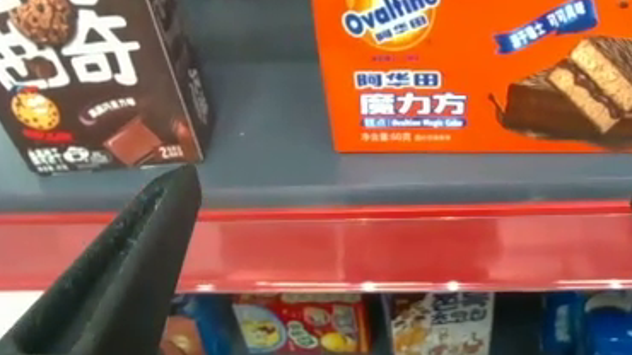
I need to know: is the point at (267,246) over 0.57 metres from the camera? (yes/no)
no

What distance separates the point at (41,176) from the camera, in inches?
11.3 inches, roughly.

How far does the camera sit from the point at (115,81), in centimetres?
Looks like 25.3 centimetres.

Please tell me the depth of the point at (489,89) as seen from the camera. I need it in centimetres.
The camera is 23.6 centimetres from the point at (489,89).

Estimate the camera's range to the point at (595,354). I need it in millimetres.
462 millimetres, roughly.

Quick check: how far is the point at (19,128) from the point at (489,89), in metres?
Somewhere around 0.210 metres.

